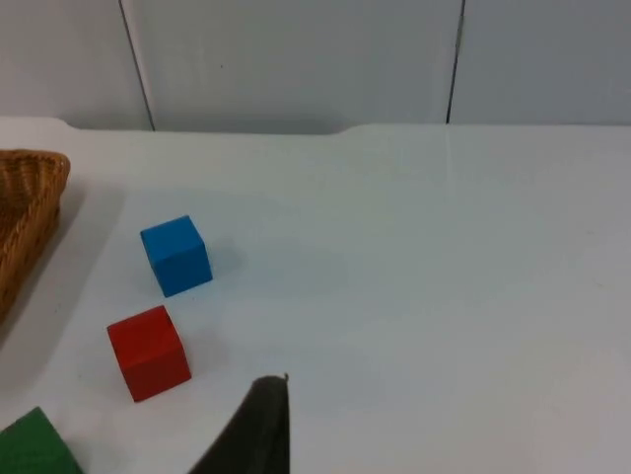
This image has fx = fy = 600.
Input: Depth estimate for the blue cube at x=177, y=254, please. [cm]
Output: Approximately 55.8cm.
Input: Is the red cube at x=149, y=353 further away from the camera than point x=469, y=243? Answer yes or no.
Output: No.
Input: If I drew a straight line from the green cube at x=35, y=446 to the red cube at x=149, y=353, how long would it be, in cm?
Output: Approximately 10.1cm.
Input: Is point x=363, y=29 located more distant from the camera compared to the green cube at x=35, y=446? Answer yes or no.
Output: Yes.
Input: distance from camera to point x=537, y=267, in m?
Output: Approximately 0.595m.
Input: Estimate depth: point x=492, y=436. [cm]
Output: Approximately 46.7cm.
